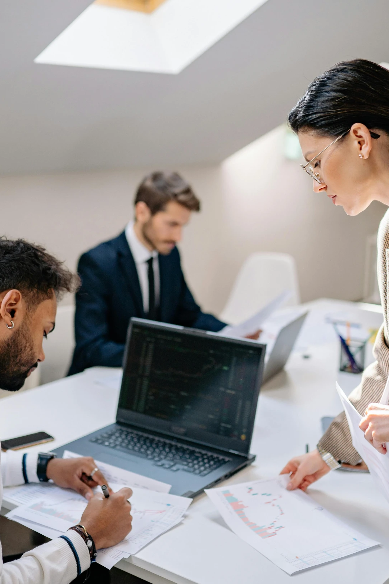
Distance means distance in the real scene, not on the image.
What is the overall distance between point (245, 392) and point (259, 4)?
1797 millimetres

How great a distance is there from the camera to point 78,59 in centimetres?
277

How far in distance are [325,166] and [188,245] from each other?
3.23 meters

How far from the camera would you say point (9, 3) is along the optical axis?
224 centimetres

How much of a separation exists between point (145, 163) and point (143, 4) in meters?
0.99

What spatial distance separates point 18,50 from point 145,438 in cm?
157

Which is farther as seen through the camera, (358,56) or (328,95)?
(358,56)

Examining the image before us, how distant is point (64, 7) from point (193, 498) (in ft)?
5.82

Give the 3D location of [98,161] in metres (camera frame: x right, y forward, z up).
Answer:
(-0.52, 3.65, 0.71)

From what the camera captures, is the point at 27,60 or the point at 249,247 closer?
the point at 27,60

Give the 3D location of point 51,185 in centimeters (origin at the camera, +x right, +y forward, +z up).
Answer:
(-76, 354, 56)

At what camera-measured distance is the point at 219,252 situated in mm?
4772

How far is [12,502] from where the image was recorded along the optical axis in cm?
142

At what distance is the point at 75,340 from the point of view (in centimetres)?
253

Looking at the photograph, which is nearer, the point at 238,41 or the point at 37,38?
the point at 37,38

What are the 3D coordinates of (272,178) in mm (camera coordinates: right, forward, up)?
(593, 5091, 856)

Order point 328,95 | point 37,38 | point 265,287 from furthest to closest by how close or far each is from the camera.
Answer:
point 265,287
point 37,38
point 328,95

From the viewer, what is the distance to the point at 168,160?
4.02 meters

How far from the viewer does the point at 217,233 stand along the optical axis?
4.71 metres

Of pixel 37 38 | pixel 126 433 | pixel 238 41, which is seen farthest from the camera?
pixel 238 41

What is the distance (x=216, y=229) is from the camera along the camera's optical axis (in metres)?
4.69

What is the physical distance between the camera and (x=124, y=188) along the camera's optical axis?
3933 mm

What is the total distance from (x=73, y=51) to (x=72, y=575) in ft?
7.21
